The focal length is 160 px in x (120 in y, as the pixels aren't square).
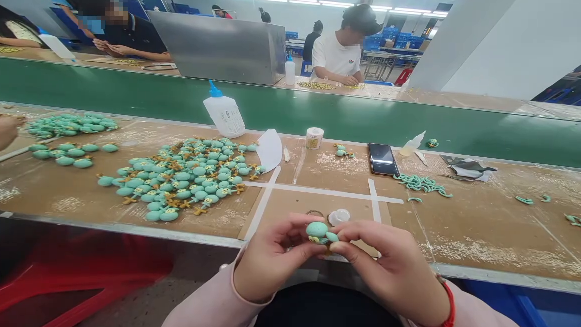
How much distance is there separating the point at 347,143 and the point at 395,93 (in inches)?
36.45

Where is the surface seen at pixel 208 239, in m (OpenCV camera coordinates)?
(-0.144, 0.179, 0.317)

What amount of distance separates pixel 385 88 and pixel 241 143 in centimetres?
122.0

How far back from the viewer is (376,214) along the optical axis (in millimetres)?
327

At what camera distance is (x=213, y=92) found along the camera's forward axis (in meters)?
0.42

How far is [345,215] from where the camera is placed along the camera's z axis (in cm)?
28.8

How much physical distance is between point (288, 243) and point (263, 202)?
0.528 ft

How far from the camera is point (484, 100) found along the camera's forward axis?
3.324 ft

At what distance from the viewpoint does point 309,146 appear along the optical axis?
488 mm

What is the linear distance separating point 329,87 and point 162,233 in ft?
3.85

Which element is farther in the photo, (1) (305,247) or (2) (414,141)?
(2) (414,141)

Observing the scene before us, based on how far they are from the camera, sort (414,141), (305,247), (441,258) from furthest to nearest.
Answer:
(414,141) > (441,258) > (305,247)

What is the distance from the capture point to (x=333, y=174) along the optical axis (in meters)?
0.42

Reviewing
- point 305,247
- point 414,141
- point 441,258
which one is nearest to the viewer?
point 305,247

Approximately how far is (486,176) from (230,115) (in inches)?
31.37

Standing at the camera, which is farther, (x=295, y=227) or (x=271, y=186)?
(x=271, y=186)

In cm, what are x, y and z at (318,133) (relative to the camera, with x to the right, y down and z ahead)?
(8.3, -11.7, 44.7)

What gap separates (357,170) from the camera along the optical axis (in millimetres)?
425

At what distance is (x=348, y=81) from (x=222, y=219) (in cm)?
131.0

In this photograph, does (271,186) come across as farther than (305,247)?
Yes

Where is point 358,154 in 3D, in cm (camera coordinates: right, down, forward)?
(21.7, -3.8, 48.0)

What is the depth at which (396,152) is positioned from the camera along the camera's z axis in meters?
0.49

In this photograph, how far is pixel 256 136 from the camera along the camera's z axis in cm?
55.1
